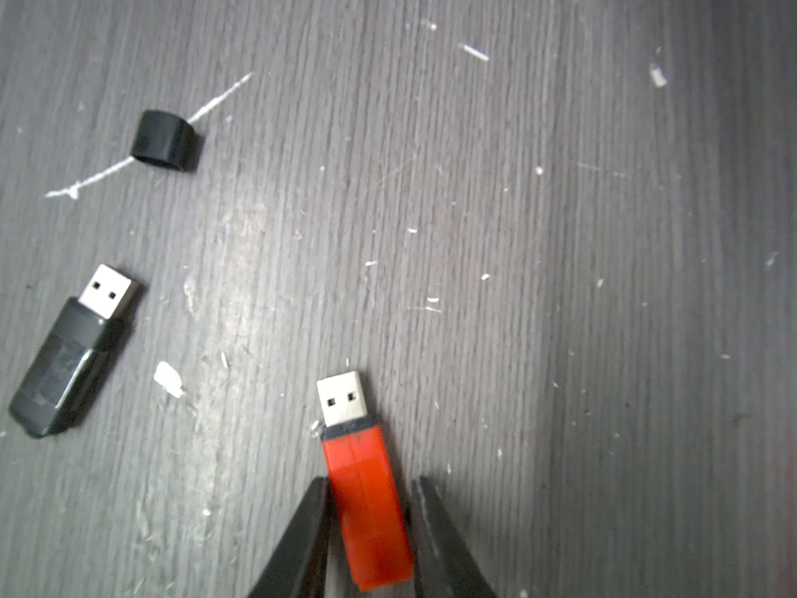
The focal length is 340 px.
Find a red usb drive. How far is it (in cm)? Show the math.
Location: (361, 465)
Edge pixels: (332, 487), (393, 473)
Size in the image = √((393 − 332)² + (487 − 473)²) = 63 px
Actual size ≈ 1.7 cm
Depth = focal length × actual size ÷ size in the image = 340 × 1.7 ÷ 63 = 9.2 cm
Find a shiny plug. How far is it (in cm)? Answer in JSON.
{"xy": [343, 396], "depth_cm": 9.7}
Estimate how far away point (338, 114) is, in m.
0.111
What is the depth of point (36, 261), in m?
0.112
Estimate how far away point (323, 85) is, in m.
0.112
